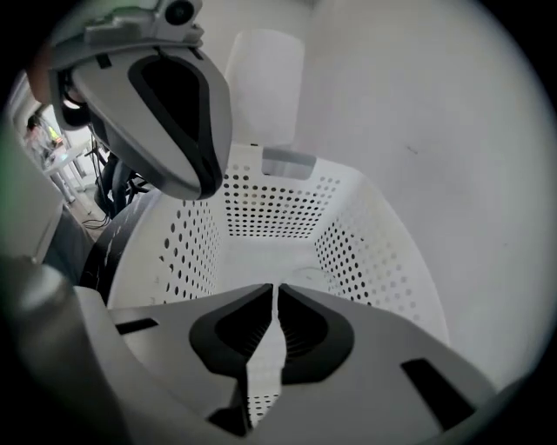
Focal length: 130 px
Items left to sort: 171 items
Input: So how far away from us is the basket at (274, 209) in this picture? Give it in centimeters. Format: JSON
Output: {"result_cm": 24.8}
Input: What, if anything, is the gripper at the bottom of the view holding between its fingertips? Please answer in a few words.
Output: Nothing visible.
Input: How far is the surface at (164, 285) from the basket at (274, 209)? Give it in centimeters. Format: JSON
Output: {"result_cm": 20.2}
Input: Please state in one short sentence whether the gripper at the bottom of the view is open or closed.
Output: The gripper is nearly closed, with only a narrow gap between its fingertips.
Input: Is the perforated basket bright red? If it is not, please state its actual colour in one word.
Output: White
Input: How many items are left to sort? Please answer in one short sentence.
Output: There are 171 items left to sort.
